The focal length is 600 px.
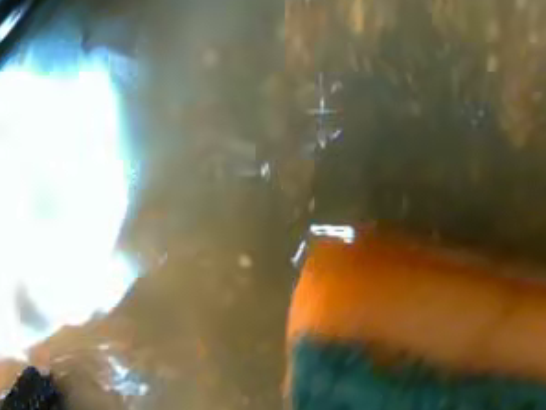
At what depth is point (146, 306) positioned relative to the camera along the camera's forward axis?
3.80 inches

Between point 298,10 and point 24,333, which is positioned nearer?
point 298,10

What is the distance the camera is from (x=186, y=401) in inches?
3.98

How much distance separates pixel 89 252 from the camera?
0.095 metres

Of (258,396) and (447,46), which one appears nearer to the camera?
(447,46)

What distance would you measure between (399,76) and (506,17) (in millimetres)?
16

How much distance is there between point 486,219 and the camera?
0.080 meters

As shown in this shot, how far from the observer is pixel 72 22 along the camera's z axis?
0.278 ft

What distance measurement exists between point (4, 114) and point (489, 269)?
71 mm

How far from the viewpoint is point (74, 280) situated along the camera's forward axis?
3.84 inches

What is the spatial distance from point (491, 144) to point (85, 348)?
70mm

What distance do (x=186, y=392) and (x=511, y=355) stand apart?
55 millimetres

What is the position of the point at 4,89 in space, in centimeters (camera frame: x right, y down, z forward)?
(-3.6, -1.6, 9.0)

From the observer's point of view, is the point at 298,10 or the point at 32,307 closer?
the point at 298,10

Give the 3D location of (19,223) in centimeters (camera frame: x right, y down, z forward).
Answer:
(-3.7, 0.3, 9.6)

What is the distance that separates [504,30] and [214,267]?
0.054 metres

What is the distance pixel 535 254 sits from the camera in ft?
0.265

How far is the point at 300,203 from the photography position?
3.42 inches

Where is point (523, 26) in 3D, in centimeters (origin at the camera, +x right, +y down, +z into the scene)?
(3.3, -2.3, 7.3)

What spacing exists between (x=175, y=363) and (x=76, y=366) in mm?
16

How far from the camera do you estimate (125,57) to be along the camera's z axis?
8.5 cm
